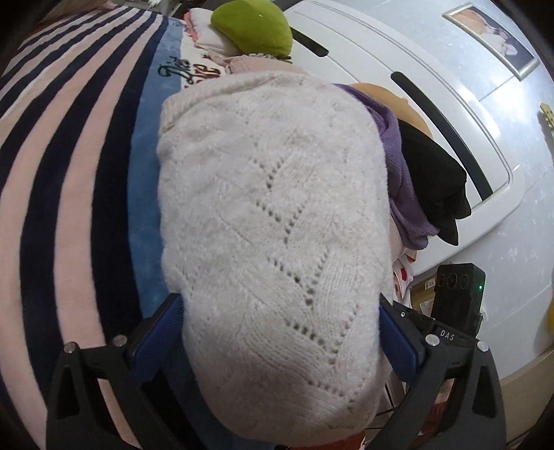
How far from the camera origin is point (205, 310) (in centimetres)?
8.8

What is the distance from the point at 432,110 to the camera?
467 mm

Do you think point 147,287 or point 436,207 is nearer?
point 147,287

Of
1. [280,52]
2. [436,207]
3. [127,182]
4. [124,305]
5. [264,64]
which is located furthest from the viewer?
[280,52]

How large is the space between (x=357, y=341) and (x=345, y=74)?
2.923 feet

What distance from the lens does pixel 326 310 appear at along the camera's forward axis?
0.258 ft

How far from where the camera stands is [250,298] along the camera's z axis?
8.4 cm

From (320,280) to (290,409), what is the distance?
61 mm

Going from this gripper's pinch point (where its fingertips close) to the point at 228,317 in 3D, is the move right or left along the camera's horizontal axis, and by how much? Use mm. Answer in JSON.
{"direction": "left", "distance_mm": 20}

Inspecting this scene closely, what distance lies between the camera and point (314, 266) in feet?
0.284

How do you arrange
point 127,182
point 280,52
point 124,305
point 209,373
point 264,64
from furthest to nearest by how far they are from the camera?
point 280,52, point 264,64, point 127,182, point 124,305, point 209,373

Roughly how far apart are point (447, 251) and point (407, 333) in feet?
2.022

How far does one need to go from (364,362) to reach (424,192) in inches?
13.57

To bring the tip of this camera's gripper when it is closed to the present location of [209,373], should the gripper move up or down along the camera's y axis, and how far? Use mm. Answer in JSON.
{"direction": "down", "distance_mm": 34}

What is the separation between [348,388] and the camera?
68 mm

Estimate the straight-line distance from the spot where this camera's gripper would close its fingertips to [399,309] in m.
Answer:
0.159

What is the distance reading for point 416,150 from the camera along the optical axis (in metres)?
0.303

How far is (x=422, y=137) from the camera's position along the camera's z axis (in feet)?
0.980

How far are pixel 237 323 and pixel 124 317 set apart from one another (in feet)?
0.287

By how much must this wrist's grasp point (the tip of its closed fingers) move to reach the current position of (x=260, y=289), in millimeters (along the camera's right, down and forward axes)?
(-6, -12, -46)

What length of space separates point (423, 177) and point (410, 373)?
1.161ft

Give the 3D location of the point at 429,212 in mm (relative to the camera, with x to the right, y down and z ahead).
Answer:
(277, -38, 311)

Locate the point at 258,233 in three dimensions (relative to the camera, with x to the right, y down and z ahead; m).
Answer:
(-0.008, 0.000, 0.094)

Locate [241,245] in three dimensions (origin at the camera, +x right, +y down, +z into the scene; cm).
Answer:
(-1.6, 0.5, 9.4)

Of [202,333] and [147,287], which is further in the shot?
[147,287]

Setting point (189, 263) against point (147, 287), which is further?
point (147, 287)

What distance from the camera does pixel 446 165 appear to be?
0.263 metres
